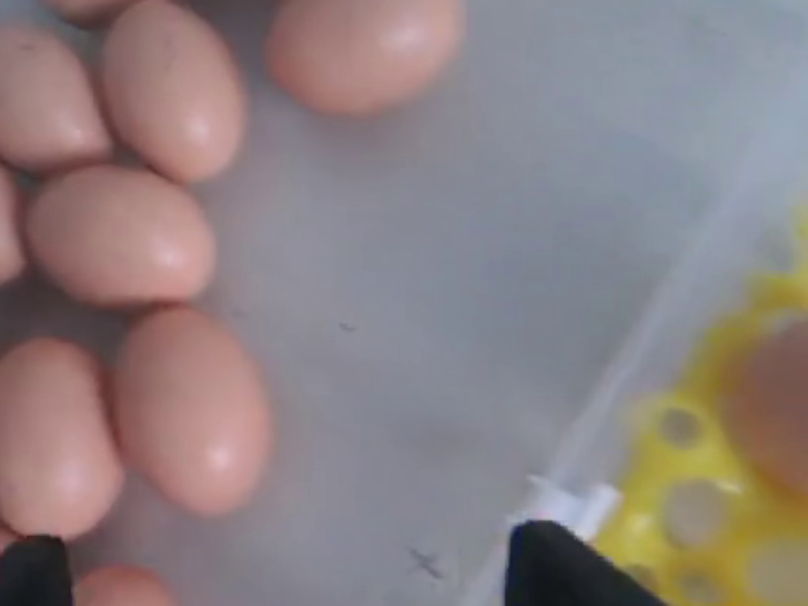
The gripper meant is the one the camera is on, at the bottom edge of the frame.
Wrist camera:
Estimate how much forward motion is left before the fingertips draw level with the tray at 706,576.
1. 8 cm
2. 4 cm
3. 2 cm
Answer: 1
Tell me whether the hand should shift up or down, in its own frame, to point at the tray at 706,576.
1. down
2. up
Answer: 1
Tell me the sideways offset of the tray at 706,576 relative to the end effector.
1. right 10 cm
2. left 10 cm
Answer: 1
